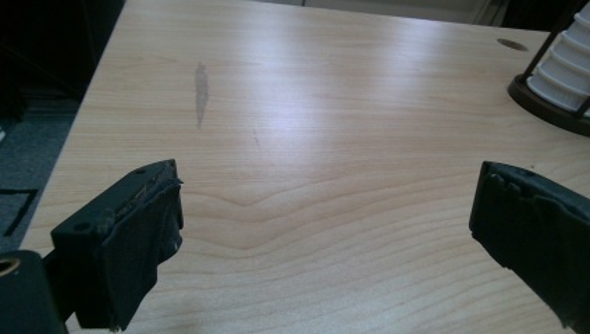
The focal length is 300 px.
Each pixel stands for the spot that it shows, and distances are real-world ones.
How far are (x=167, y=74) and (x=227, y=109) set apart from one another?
66 mm

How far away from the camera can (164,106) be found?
0.675ft

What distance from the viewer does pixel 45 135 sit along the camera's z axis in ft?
3.805

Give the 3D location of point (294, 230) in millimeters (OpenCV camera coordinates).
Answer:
(0, 31, 148)

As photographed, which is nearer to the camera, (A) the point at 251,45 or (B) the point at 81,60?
(A) the point at 251,45

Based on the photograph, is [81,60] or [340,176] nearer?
[340,176]

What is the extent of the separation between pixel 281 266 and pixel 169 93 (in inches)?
6.07

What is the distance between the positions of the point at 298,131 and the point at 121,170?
11.0 cm

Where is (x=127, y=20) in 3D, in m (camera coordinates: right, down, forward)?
(-0.169, -0.148, 0.302)

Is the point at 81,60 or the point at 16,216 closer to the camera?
the point at 16,216

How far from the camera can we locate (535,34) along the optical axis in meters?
0.553

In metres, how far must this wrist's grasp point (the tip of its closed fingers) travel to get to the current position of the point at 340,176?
0.073

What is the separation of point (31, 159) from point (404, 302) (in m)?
1.363

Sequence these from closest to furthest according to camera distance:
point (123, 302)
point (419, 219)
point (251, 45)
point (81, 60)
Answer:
1. point (123, 302)
2. point (419, 219)
3. point (251, 45)
4. point (81, 60)

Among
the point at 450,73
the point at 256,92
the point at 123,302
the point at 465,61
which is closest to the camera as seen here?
the point at 123,302

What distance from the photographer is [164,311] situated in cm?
11.2

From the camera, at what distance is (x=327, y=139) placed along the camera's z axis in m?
0.207

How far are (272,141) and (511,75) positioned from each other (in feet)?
1.117

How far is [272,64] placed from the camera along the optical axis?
0.912 feet

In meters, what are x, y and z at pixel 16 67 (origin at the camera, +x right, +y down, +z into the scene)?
(-1.068, -0.382, 1.150)

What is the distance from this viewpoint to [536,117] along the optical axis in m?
0.289

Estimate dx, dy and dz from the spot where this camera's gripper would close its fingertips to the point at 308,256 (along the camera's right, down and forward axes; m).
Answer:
(-0.004, 0.039, 0.027)

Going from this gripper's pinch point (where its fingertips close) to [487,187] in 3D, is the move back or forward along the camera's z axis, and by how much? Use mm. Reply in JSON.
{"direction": "back", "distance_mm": 28}

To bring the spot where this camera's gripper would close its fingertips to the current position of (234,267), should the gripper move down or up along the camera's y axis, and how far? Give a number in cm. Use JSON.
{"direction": "down", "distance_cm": 4.1}

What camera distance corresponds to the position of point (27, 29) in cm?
105.6

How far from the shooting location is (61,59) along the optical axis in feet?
3.745

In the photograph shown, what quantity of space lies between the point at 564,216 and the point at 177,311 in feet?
0.397
